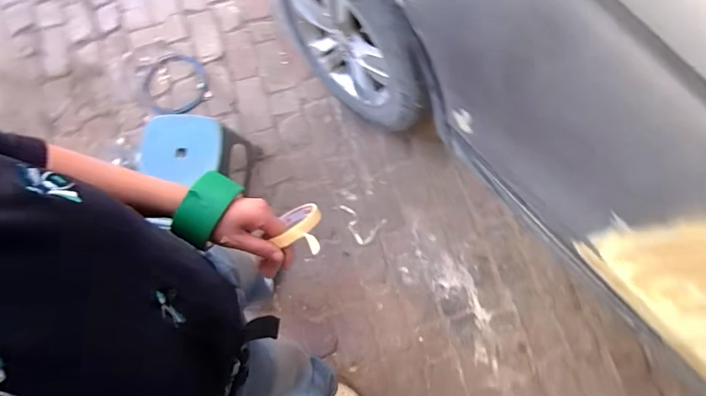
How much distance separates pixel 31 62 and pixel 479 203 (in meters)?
1.735

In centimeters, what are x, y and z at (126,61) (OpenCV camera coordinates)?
(-85.0, -51.2, 155.7)

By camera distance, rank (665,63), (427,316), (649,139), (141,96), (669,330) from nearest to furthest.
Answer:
1. (665,63)
2. (649,139)
3. (669,330)
4. (427,316)
5. (141,96)

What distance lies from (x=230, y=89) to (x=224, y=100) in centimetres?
5.1

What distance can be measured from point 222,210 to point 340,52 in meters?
0.990

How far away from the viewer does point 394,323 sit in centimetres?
138.4

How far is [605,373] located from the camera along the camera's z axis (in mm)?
1333

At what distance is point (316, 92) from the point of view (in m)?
1.563

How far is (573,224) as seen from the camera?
88.0 centimetres

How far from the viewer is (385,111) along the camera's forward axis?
4.393 ft

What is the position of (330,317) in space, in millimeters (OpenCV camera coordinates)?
(-76, 399, 1380)

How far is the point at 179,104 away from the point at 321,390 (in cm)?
112.1

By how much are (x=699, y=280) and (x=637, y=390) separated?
783mm

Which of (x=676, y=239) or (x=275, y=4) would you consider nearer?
(x=676, y=239)

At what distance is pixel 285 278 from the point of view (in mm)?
1384

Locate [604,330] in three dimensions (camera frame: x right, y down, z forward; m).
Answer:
(0.836, 0.442, 1.383)

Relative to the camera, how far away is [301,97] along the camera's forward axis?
5.136ft

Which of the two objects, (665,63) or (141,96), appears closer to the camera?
(665,63)

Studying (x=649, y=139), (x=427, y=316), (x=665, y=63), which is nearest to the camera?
(x=665, y=63)

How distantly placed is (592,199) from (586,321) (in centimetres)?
79.5

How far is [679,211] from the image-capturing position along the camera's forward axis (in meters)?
0.668

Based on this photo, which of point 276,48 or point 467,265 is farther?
point 276,48

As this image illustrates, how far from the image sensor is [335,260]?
1.425 m
